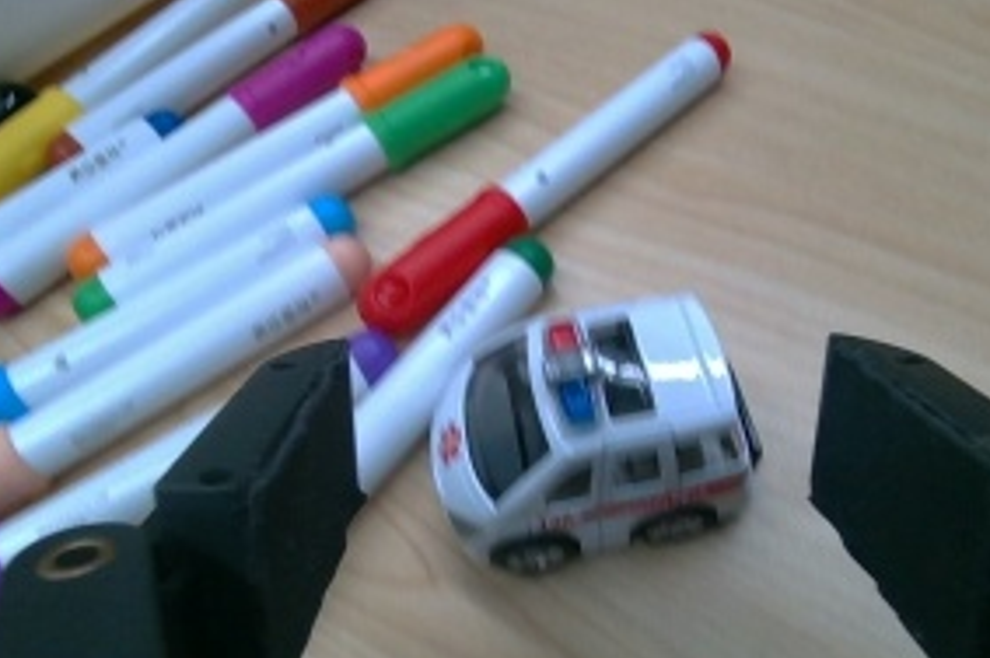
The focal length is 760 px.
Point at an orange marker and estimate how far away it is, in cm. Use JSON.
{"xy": [131, 232], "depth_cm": 19.9}
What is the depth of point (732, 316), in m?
0.185
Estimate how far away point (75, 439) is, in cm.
16.9
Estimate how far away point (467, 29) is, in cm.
23.5
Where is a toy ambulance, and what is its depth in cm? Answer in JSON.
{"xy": [596, 449], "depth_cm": 12.9}
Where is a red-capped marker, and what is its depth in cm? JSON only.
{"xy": [512, 204], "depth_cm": 19.1}
